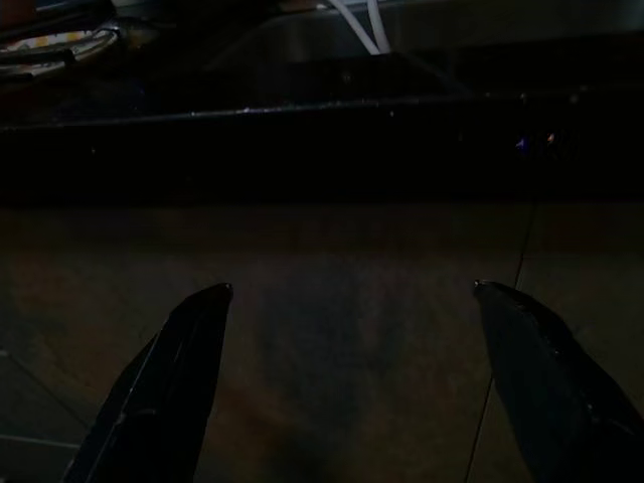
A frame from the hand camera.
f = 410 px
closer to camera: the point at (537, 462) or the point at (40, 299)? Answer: point at (537, 462)
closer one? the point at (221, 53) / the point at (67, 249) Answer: point at (67, 249)
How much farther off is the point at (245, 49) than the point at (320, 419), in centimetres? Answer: 9.1
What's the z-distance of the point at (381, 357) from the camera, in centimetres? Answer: 31.1
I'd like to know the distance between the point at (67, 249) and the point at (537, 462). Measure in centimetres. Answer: 32.1
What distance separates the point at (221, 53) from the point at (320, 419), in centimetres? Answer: 38.8
